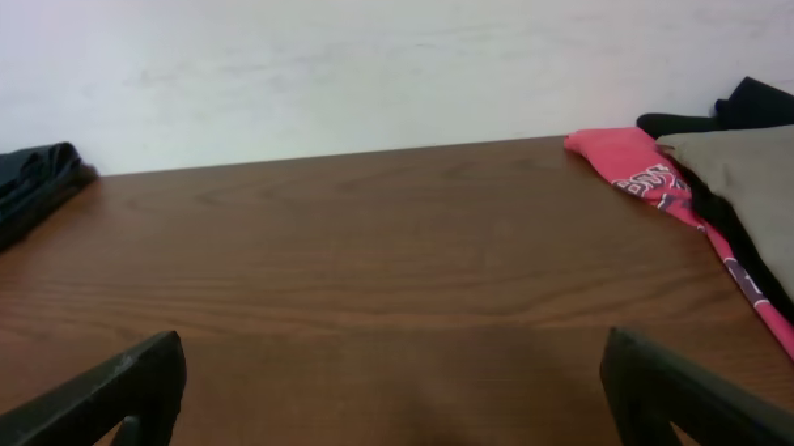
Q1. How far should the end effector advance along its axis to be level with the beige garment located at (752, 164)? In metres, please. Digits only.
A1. 0.299

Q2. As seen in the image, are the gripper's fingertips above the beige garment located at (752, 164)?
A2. no

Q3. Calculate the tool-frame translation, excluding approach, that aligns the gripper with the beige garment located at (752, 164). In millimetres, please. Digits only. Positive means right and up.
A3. 331, -51

